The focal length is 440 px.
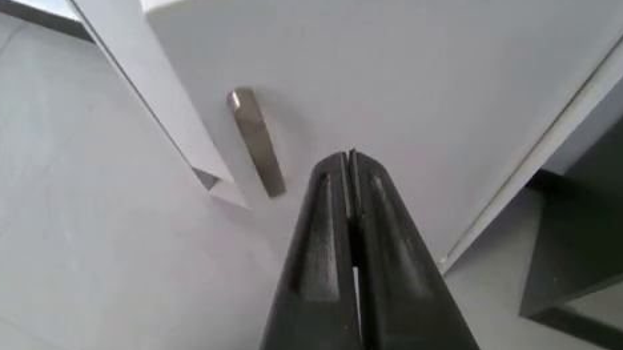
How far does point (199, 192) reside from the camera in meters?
1.096

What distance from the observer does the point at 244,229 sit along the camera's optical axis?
1.029 m

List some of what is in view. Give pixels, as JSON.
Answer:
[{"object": "door panel", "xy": [427, 72]}, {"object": "handle", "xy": [256, 159]}]

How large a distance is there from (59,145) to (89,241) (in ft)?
1.100

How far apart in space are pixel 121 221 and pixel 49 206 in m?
0.221

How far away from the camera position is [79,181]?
1.164 metres

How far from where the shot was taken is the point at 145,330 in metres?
0.948

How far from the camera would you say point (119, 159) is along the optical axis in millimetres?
1176

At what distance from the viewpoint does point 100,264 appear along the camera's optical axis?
1.038 m

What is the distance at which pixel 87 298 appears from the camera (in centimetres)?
100.0

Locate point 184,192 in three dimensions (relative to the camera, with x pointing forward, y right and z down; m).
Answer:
(1.104, -0.326, 0.044)

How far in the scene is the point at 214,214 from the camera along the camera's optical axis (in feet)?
3.471

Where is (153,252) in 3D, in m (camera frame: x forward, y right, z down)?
(1.035, -0.381, 0.185)

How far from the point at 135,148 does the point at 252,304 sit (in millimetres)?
554

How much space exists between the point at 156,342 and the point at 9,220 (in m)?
0.556
